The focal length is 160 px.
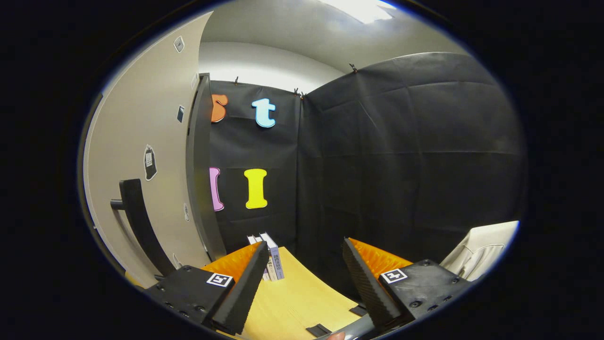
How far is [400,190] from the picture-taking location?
1.477ft

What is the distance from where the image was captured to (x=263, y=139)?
870 millimetres

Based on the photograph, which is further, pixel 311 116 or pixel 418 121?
pixel 311 116

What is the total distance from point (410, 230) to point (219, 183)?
897mm

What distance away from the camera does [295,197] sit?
3.231ft

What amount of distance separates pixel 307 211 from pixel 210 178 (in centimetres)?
60.1

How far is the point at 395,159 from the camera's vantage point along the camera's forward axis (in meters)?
0.472

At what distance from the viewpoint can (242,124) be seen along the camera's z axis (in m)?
0.789

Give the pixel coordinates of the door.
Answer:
[141,156]

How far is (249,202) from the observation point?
804 mm

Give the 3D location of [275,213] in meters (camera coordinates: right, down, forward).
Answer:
(-0.165, 0.281, 0.897)

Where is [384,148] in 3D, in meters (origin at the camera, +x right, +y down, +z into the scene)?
(0.315, -0.111, 0.509)

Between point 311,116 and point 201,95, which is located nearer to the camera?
point 201,95

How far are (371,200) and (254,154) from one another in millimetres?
673

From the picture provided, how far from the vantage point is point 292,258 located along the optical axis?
561 millimetres

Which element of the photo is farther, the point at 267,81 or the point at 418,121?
the point at 267,81

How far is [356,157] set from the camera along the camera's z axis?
24.62 inches

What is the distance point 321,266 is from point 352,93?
1.114m
